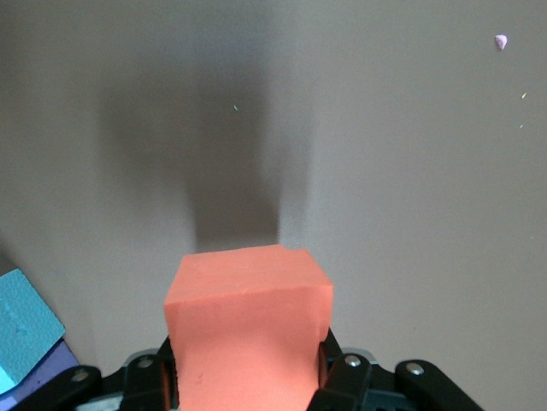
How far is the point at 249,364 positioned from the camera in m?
0.126

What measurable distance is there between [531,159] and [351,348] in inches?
8.44

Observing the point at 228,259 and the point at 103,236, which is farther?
the point at 103,236

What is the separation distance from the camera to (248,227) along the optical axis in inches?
9.76

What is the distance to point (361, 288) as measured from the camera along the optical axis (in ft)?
0.885

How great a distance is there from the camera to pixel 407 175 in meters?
0.255

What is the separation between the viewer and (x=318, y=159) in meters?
0.245

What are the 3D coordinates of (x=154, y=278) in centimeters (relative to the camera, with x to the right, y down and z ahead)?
(-9.1, 5.4, 24.7)

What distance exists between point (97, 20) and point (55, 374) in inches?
9.35

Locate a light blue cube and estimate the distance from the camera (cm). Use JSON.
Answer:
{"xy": [26, 330], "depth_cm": 21.4}

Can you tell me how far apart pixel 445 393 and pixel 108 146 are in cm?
22.9

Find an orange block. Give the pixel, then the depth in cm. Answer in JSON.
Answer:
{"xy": [247, 326], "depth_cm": 12.2}

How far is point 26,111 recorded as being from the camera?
0.703ft

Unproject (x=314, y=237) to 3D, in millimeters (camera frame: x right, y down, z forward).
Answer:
(31, 24, 256)

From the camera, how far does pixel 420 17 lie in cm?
23.4

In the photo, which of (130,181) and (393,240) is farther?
(393,240)

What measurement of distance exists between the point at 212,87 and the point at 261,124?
0.135 ft

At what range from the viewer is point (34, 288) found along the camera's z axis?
23.6 centimetres

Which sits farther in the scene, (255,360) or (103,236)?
(103,236)
